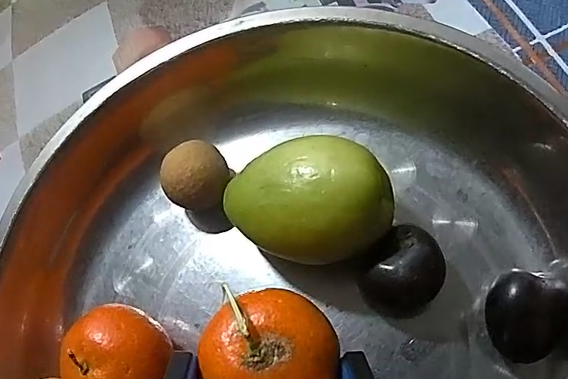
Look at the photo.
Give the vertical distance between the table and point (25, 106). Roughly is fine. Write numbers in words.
zero centimetres
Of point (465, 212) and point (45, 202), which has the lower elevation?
point (465, 212)
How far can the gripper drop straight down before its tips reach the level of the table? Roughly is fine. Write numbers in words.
three centimetres
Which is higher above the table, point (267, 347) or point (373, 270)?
point (267, 347)
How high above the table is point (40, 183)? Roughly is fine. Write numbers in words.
three centimetres
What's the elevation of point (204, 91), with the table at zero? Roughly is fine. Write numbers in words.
two centimetres
